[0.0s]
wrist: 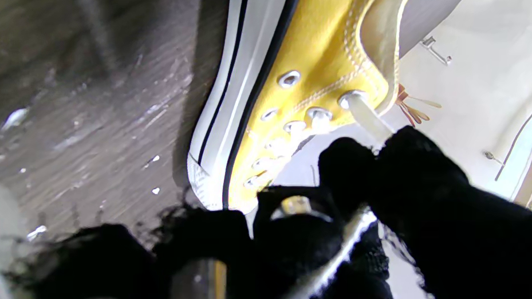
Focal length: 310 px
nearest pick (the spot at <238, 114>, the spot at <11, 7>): spot at <11, 7>
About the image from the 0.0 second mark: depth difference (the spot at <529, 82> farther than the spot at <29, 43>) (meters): 0.624
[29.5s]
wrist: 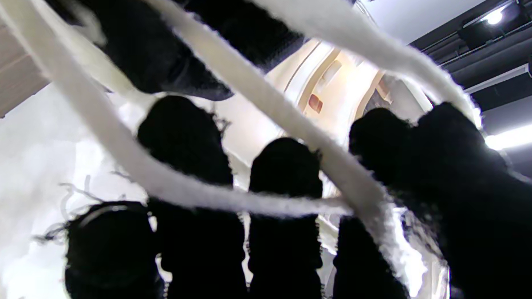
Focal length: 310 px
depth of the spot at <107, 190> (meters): 0.424
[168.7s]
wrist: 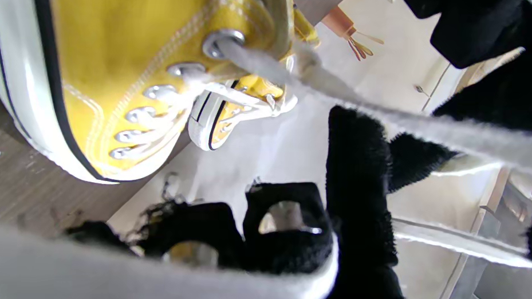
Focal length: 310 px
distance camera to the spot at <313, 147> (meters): 0.594
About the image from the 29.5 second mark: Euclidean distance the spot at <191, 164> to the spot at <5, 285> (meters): 0.405
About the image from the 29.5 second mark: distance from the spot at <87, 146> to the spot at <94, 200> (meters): 0.077
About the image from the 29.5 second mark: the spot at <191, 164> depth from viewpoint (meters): 0.074
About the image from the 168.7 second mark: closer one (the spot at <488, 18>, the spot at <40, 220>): spot at <488, 18>
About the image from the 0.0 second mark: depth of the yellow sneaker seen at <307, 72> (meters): 0.128
